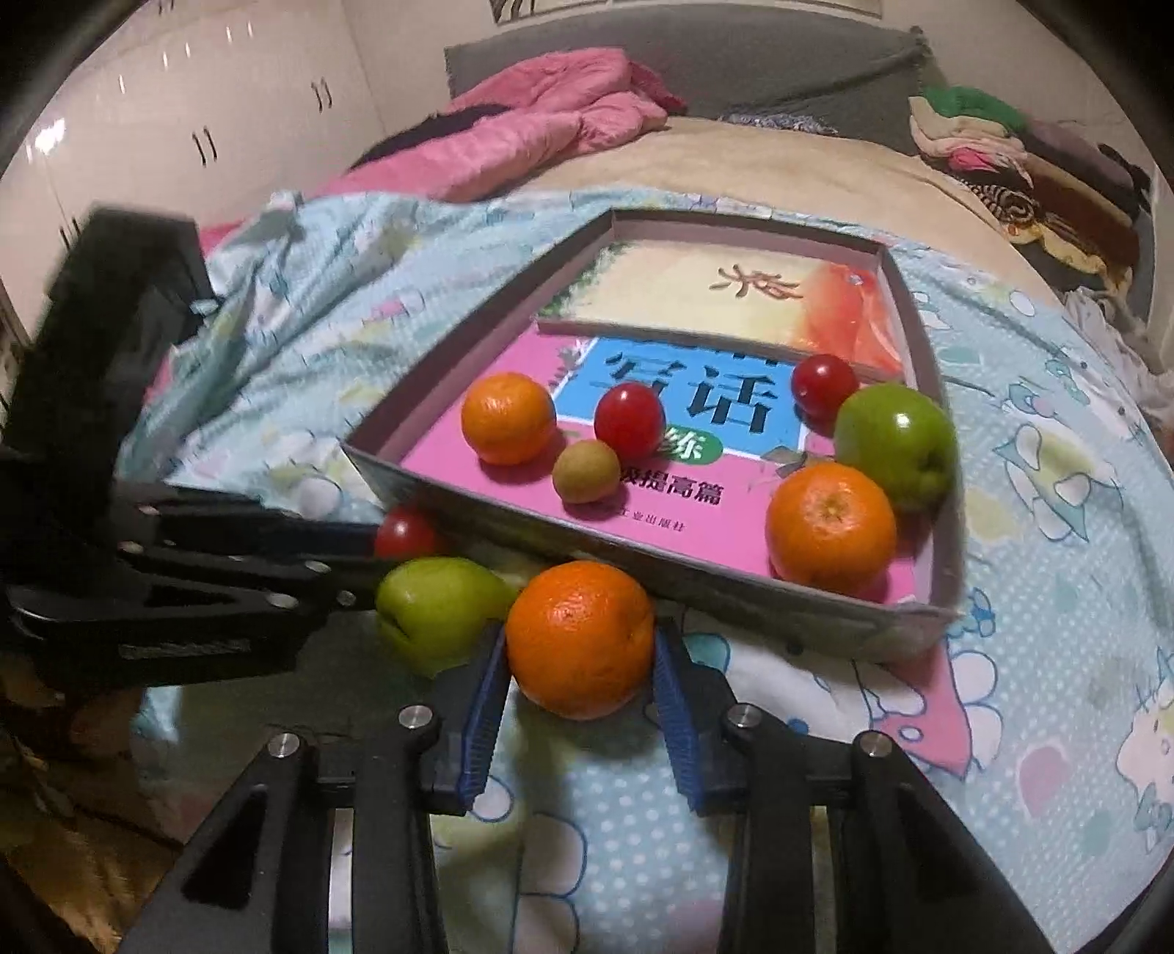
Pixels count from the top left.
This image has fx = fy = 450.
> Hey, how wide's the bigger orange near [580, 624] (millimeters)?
My estimate is 36 millimeters.
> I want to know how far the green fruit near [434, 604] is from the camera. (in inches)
Depth: 4.9 inches.
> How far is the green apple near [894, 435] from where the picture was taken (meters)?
Roughly 0.111 meters from the viewpoint.
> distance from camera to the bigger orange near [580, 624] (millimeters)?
100 millimeters or so.
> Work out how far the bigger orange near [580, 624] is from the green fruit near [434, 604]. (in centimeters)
approx 4.9 centimeters
